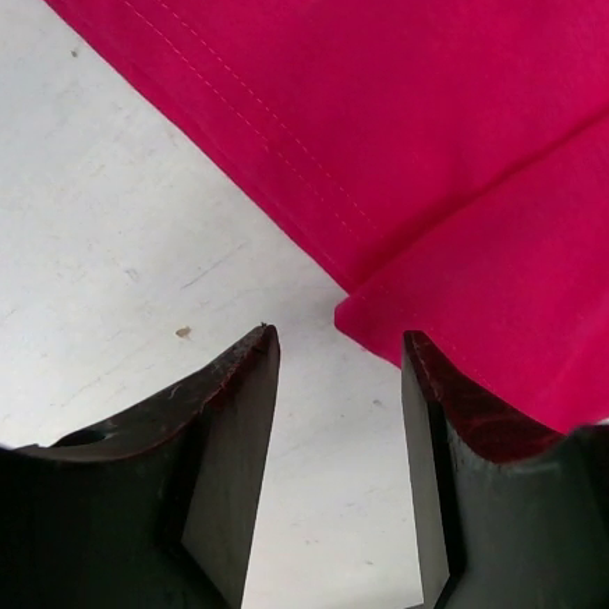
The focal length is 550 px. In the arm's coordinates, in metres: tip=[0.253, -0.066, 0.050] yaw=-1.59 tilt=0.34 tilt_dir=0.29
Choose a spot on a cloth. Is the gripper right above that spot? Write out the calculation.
Cloth: pixel (540, 148)
Spot straight below the gripper: (355, 268)
Gap right in the picture ≈ 0.053 m
Gap up in the picture ≈ 0.044 m
Picture right, in the arm's axes = (cos(yaw), sin(yaw)) = (cos(-1.59), sin(-1.59)) = (-0.019, -1.000)
Picture up, in the arm's axes = (-sin(yaw), cos(yaw)) = (1.000, -0.019)
Move = gap right · picture right + gap up · picture up = 0.053 · (-0.019, -1.000) + 0.044 · (1.000, -0.019) = (0.043, -0.054) m
Target = tip + move = (0.253, -0.066) + (0.043, -0.054) = (0.296, -0.120) m
Distance to move = √(0.043² + (-0.054)²) = 0.069 m
Lined up (within 0.02 m)? 0.069 ≥ 0.02, so no
